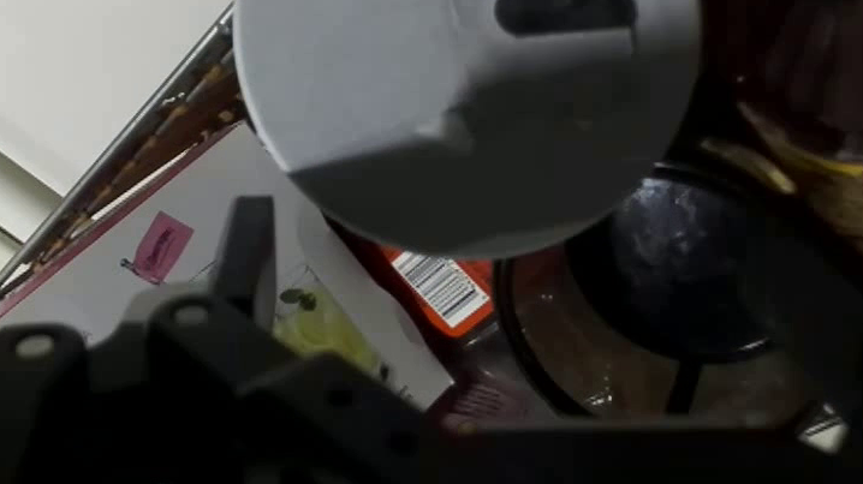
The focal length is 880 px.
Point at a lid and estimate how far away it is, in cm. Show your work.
Pixel: (468, 13)
Edge pixels: (236, 16), (697, 39)
Apparent size = sqrt((697 - 236)**2 + (39 - 16)**2) = 462 px
True size ~ 8.3 cm
Distance = focal length * true size / apparent size = 880 * 8.3 / 462 = 15.8 cm
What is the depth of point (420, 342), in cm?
31.2
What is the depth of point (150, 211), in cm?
26.7
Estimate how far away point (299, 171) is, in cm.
16.1
